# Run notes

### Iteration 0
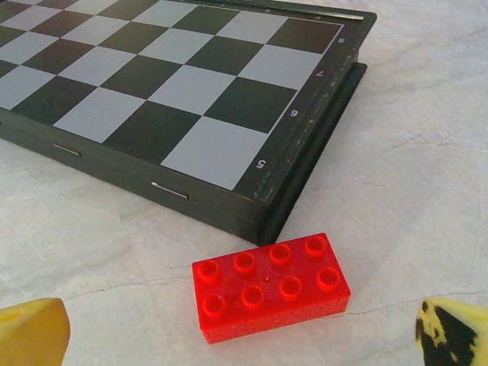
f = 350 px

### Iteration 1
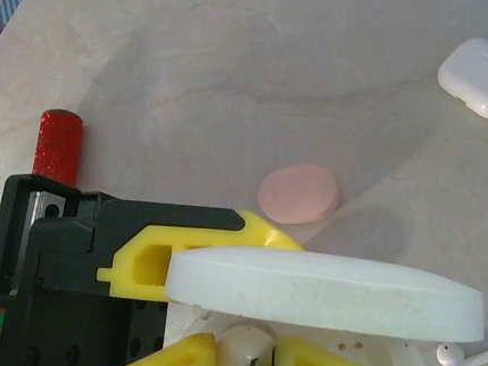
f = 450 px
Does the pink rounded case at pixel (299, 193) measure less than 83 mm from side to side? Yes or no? Yes.
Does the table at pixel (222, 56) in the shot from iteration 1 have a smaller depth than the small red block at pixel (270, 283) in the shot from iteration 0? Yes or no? No.
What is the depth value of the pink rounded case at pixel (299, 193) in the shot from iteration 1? ~328 mm.
